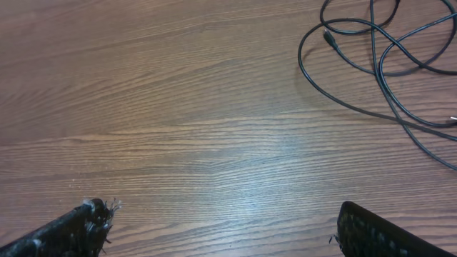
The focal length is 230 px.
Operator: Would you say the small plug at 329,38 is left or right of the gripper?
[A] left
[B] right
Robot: B
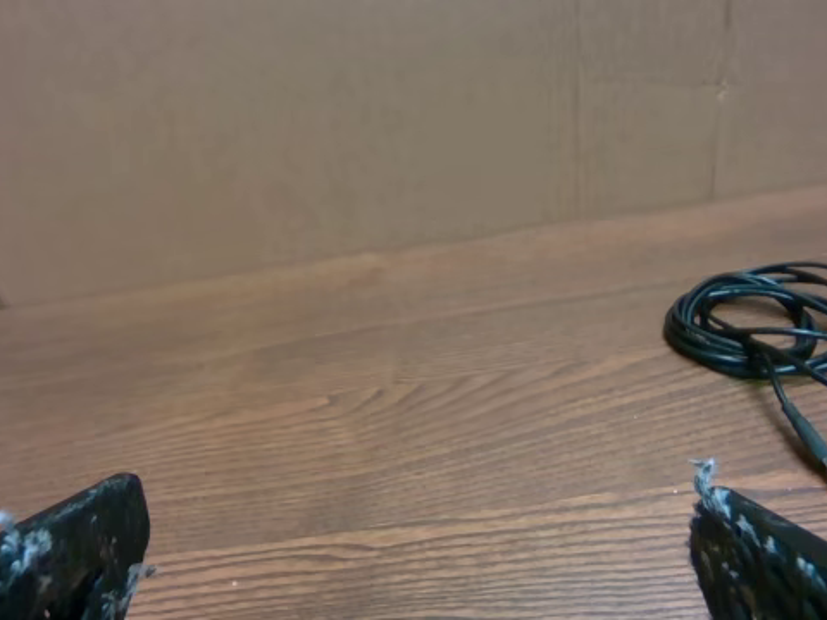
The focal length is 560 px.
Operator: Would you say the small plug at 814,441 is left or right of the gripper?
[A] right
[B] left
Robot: A
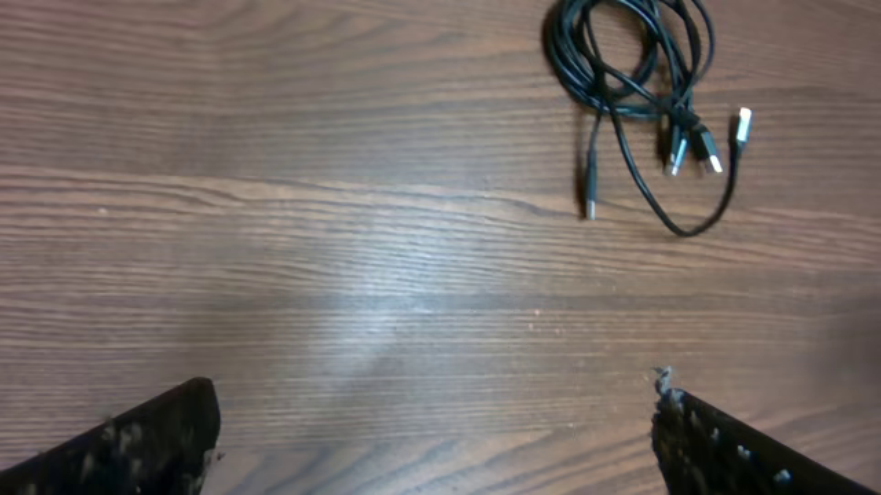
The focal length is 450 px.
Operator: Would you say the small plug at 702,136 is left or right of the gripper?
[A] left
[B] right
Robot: B
